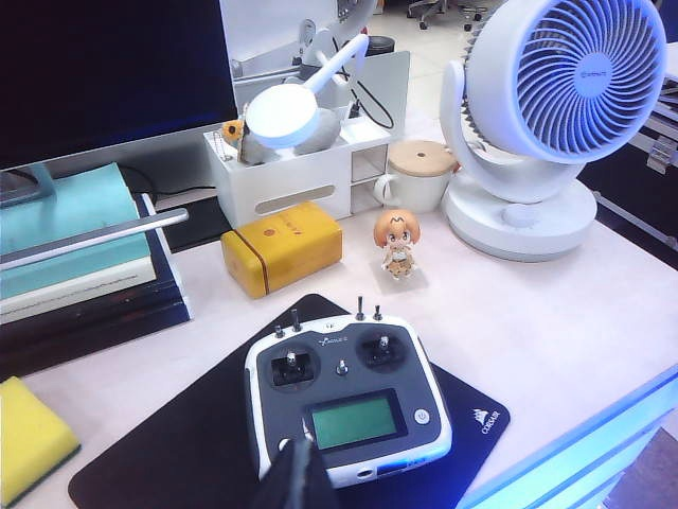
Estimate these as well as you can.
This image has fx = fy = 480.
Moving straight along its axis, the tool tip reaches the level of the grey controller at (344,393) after 25.3 cm.
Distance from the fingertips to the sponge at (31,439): 43.8 cm.
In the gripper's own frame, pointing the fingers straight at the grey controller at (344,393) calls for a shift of 0.4 cm right and 23.8 cm down.
